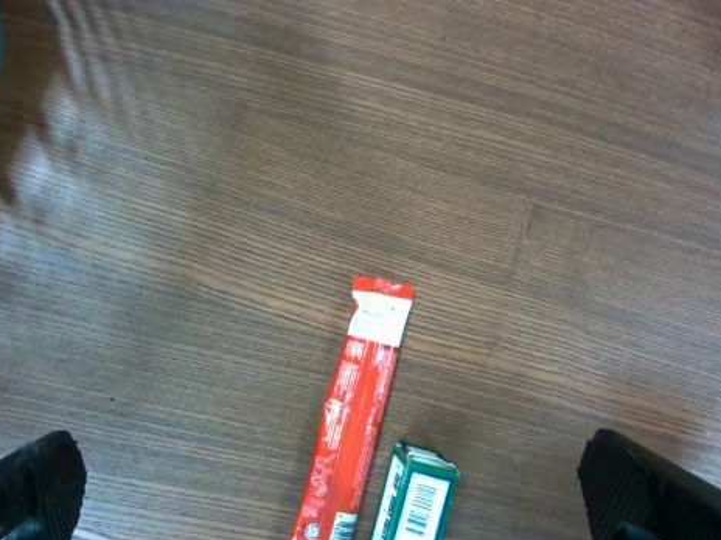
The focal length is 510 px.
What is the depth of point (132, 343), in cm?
24.4
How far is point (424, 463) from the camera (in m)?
0.23
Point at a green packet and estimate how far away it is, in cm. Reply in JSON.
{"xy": [421, 478], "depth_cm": 22.4}
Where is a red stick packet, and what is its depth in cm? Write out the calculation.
Location: (384, 297)
Edges: (322, 415), (377, 429)
Apparent size = √((377 - 322)² + (429 - 415)²) = 57 px
True size ≈ 2.8 cm
Depth = focal length × true size / apparent size = 510 × 2.8 / 57 = 25.1 cm
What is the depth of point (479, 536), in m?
0.26
